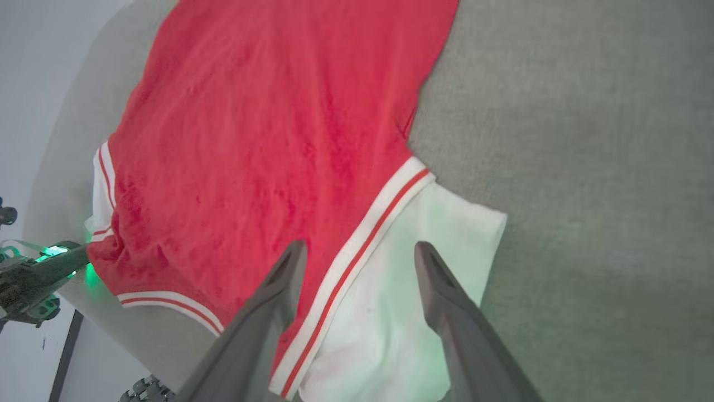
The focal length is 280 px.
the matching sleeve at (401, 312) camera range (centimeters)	15
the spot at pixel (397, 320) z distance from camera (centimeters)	15
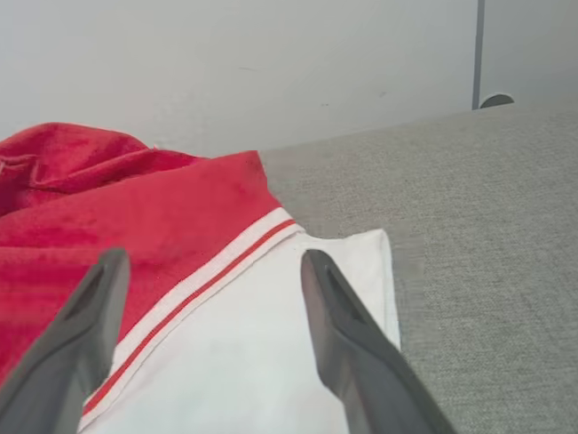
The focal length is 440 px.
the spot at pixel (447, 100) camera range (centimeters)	51
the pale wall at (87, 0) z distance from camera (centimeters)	40
